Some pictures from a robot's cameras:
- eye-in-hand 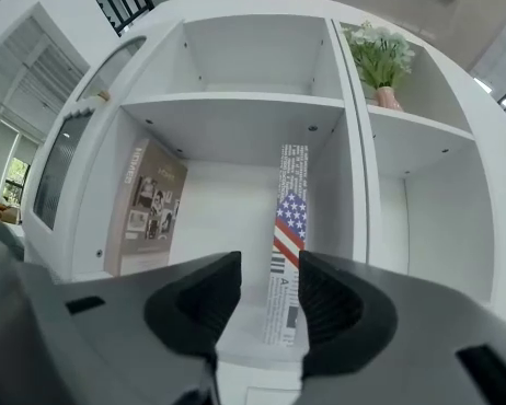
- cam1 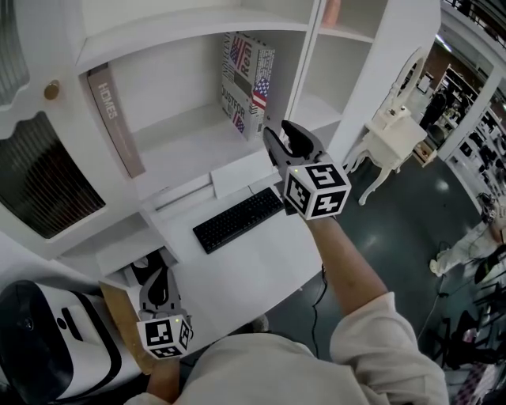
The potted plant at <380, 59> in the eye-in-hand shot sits 0.202 meters from the camera.
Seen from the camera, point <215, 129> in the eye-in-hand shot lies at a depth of 0.284 meters.
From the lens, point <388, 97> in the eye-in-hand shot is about 0.232 meters away.
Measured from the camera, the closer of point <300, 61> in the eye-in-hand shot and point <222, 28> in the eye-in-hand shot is point <222, 28> in the eye-in-hand shot.
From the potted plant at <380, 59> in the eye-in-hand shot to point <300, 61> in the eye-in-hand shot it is 0.233 meters.
